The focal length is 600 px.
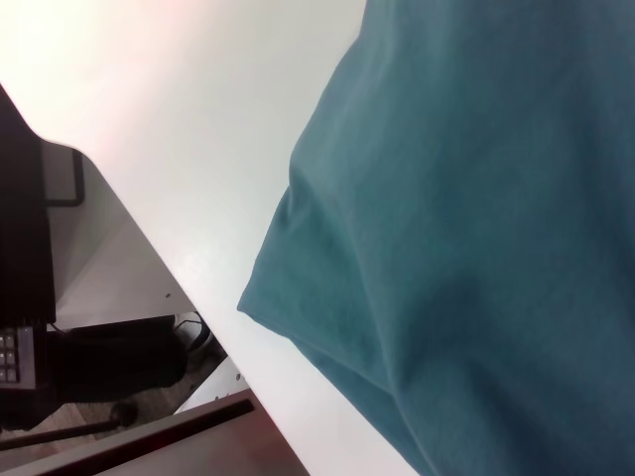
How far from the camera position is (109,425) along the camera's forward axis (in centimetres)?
132.3

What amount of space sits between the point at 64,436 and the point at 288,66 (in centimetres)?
122.9

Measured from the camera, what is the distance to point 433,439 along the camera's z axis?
0.21 m

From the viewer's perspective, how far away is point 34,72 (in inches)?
14.62

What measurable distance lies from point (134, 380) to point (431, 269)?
93.3 cm

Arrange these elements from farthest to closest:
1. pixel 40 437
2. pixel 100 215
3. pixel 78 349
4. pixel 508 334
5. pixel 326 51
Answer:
pixel 40 437 → pixel 78 349 → pixel 100 215 → pixel 326 51 → pixel 508 334

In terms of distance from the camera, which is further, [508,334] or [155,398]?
[155,398]

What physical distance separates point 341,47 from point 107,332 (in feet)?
2.88

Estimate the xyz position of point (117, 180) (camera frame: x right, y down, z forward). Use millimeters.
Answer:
(-117, -33, 342)

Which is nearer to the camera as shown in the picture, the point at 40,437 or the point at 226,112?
the point at 226,112

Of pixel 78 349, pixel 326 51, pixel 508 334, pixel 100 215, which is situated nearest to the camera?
pixel 508 334

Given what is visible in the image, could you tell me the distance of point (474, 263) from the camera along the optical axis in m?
0.21

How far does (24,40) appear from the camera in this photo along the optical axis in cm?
37.6

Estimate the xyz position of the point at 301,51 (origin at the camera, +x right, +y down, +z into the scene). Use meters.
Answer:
(-0.011, -0.089, 0.284)

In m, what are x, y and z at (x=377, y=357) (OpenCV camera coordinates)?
(0.021, 0.046, 0.237)

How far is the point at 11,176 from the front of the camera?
0.62m

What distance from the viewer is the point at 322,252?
10.30 inches

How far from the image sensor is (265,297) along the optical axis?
27.9 centimetres

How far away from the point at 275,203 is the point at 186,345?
933 millimetres

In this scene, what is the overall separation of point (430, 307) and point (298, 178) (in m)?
0.09

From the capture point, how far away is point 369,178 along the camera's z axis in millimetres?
235

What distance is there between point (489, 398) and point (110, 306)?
0.62 m
